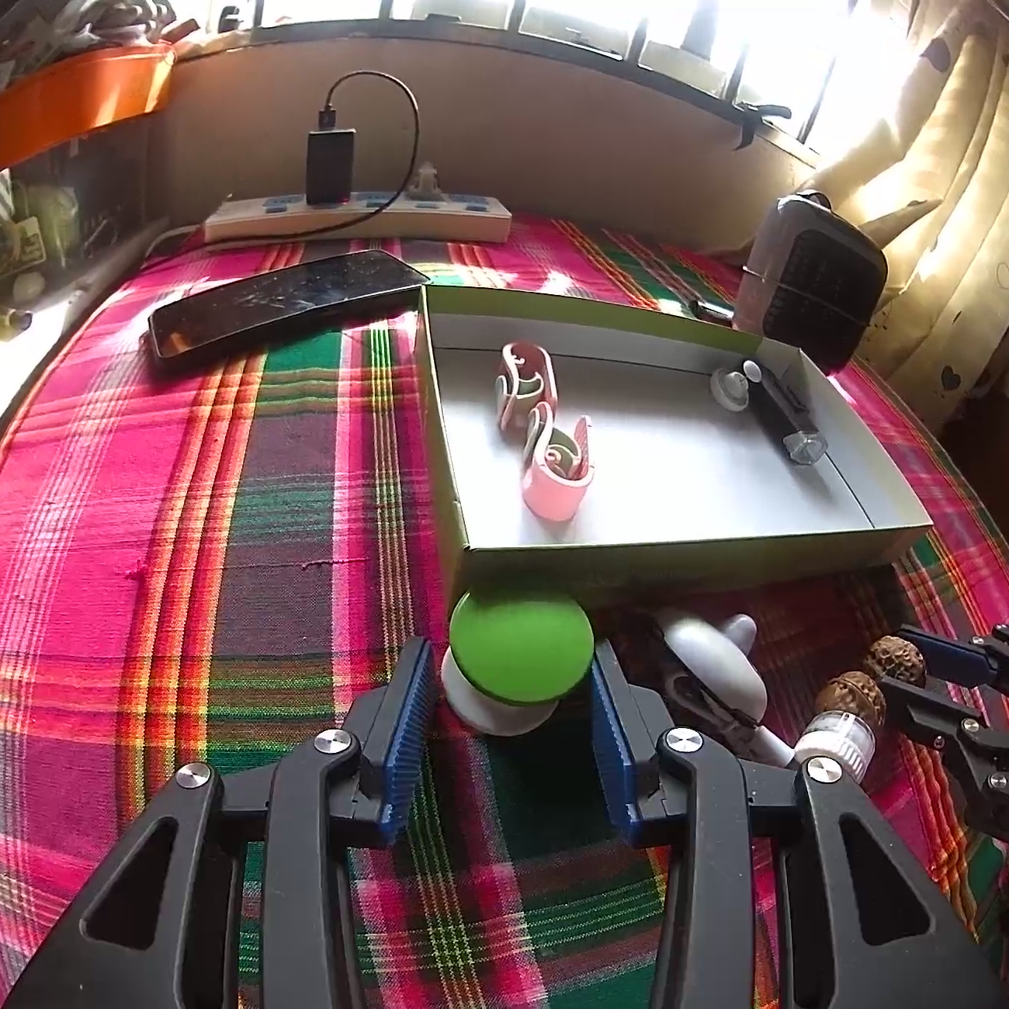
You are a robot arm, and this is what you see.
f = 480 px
Should the photographer's focus distance for the dark phone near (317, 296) be set nearer or farther compared with that for the green cap near (525, 650)?
farther
A robot ignoring depth compares the image sizes of the green cap near (525, 650) and the dark phone. Would it underestimate or overestimate the true size of the green cap near (525, 650) relative to the dark phone?
overestimate
If the photo were rotated 180 degrees, which side of the dark phone would the green cap near (525, 650) be on, left or right?
left
Suppose a light puff of air blows the dark phone slightly toward the camera's left. Do the dark phone and the green cap near (525, 650) end up further apart or closer together?
further apart
Suppose a camera move to centre the shallow green-sided box near (692, 499) is too large. Which side of centre will the shallow green-sided box near (692, 499) end up on, left or right?
left
